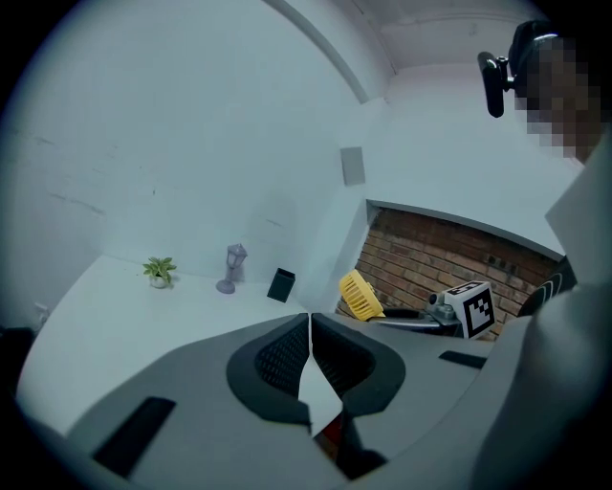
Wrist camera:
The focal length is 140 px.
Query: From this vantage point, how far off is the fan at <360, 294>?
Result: 7.0 inches
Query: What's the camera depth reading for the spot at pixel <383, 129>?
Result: 29.4 inches
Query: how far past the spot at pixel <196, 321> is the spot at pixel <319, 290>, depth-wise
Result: 20.8 inches
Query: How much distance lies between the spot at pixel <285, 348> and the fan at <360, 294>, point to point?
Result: 5.4 inches
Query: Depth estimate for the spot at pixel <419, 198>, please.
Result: 23.7 inches
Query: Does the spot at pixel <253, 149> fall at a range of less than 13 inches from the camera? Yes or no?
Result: no
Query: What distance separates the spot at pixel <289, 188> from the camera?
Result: 25.3 inches
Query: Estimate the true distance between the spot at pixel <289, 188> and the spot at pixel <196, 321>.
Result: 24.1 inches
